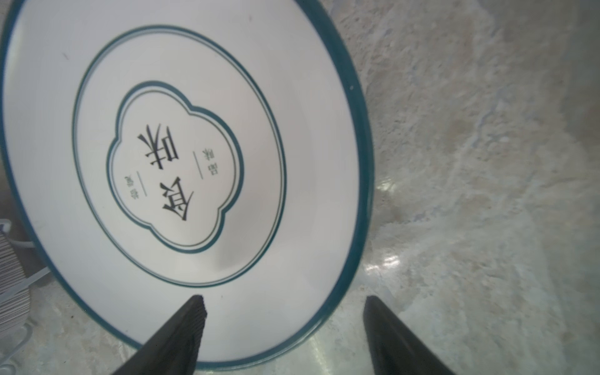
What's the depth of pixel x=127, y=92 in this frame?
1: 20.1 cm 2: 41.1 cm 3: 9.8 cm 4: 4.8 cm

3

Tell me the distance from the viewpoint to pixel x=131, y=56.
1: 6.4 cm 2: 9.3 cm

2

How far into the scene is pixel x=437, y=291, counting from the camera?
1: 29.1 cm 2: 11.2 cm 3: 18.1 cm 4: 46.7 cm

2

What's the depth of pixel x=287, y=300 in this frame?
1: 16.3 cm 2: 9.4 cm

2

